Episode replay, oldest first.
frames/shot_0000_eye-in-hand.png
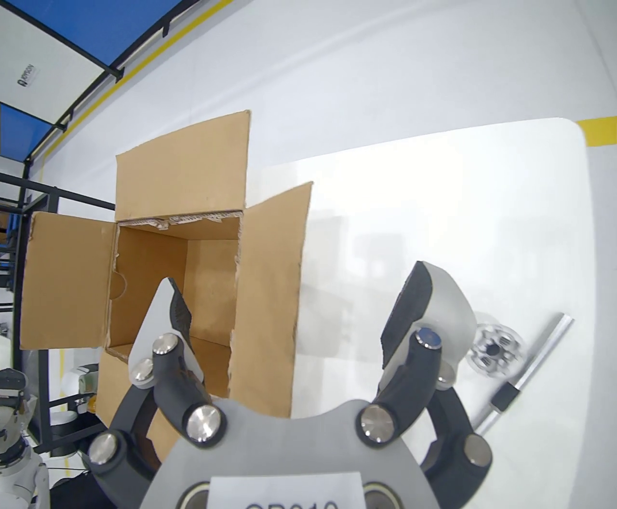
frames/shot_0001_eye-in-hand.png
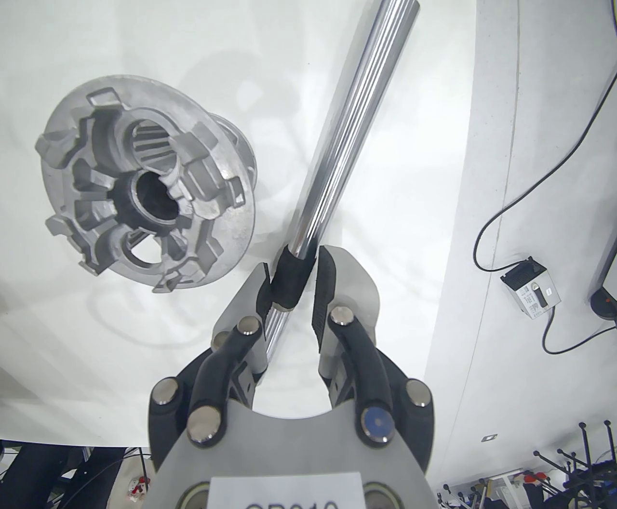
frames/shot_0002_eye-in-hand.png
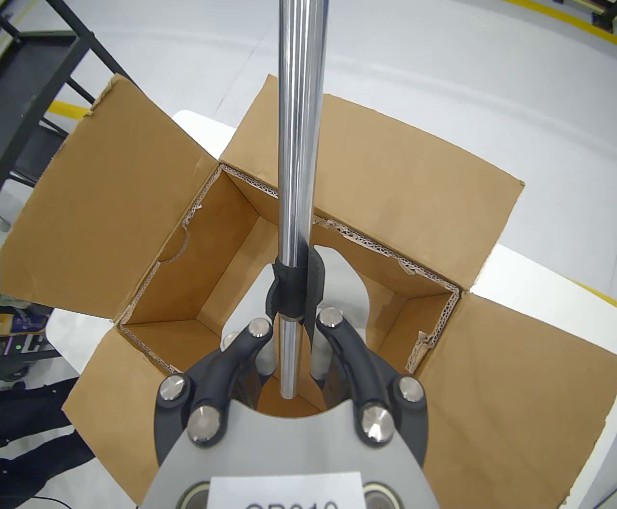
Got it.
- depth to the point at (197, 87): 1288 mm
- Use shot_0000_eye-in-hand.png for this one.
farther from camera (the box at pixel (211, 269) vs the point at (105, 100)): The point at (105, 100)
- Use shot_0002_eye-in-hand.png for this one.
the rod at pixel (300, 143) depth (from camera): 77 mm
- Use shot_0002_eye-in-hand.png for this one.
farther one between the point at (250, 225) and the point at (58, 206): The point at (250, 225)
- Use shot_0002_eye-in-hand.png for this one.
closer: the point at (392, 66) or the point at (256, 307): The point at (256, 307)
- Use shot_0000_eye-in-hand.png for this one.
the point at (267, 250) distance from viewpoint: 220 mm
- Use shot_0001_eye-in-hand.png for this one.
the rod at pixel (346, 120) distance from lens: 93 mm
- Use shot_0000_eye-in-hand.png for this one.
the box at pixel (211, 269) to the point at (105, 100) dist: 2995 mm
